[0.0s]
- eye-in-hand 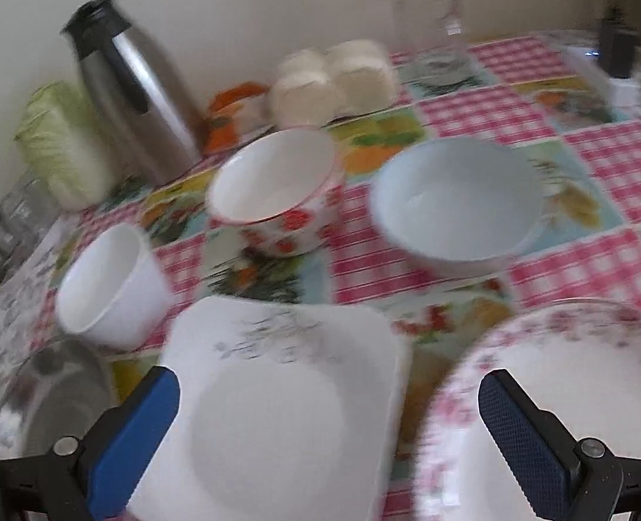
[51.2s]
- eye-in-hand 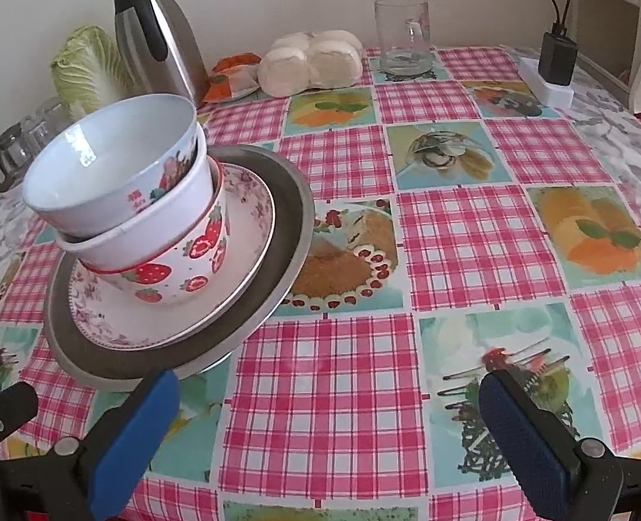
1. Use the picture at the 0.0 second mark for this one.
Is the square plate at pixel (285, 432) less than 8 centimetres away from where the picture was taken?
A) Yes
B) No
B
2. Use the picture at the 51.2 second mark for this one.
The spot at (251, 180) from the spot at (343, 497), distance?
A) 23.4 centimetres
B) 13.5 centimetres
A
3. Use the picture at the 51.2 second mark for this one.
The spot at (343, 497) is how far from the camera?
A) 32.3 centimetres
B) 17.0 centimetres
B
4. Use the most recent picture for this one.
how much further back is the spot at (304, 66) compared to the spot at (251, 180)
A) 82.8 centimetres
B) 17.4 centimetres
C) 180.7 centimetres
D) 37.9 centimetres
B
